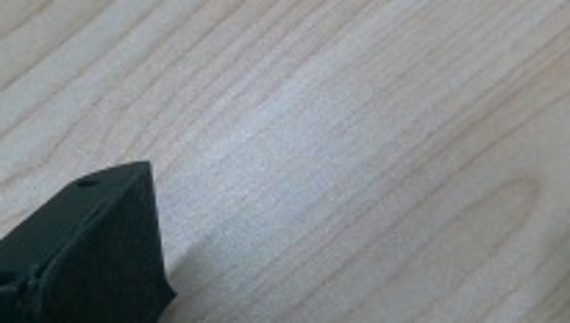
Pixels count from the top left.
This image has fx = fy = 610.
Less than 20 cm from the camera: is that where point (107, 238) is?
Yes
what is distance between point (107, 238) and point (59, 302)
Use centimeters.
1.3 cm
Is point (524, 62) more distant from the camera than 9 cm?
Yes
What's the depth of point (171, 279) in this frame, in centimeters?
10.7 cm
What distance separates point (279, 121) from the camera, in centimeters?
12.0 cm
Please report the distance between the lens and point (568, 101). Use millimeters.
117 mm
